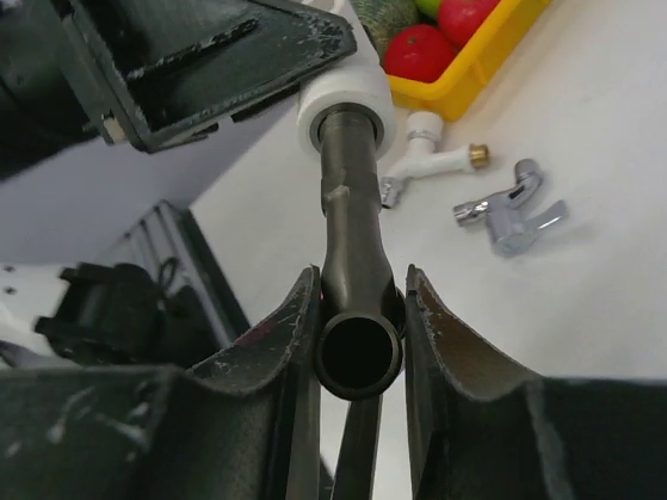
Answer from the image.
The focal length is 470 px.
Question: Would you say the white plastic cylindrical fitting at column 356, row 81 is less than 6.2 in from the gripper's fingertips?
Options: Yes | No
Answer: Yes

